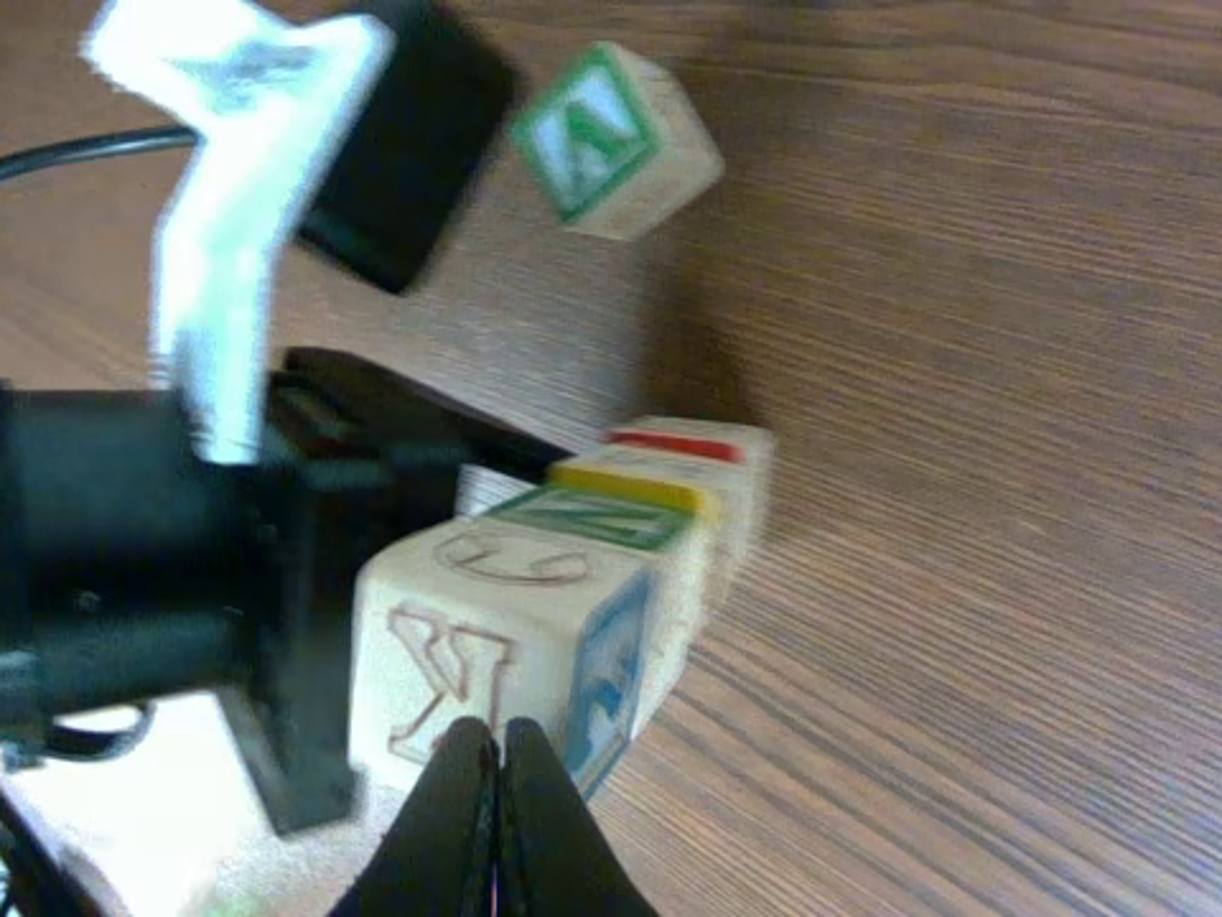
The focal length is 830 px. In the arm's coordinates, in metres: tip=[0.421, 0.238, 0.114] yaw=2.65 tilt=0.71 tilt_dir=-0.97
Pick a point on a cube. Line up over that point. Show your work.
Cube: pixel (612, 138)
Spot straight below the gripper: (592, 696)
Error right in the image ≈ -0.038 m (measured in the arm's xy plane; from this camera angle, the point appears right of the landing spot)
Error up in the image ≈ 0.093 m
Image right, in the arm's axes = (cos(yaw), sin(yaw)) = (cos(2.65), sin(2.65)) = (-0.882, 0.472)
Image up, in the arm's axes = (-sin(yaw), cos(yaw)) = (-0.472, -0.882)
Move = error right * image right + error up * image up = -0.038 * (-0.882, 0.472) + 0.093 * (-0.472, -0.882) = (-0.010, -0.100) m
Target = tip + move = (0.421, 0.238) + (-0.010, -0.100) = (0.411, 0.138) m
Distance to move = sqrt((-0.010)^2 + (-0.100)^2) = 0.100 m
Lined up before the move (within 0.02 m)? 0.100 >= 0.02, so no
